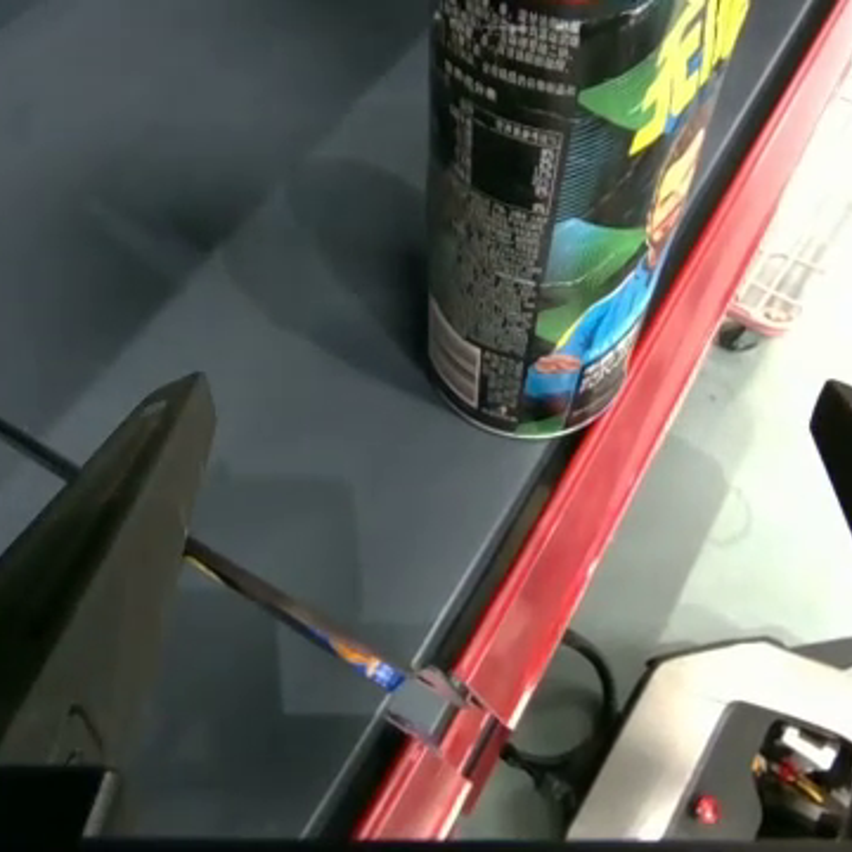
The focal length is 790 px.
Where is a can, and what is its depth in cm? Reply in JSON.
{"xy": [573, 81], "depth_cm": 14.1}
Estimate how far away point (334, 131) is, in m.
0.31
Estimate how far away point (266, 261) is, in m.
0.28
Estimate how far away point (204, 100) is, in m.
0.32
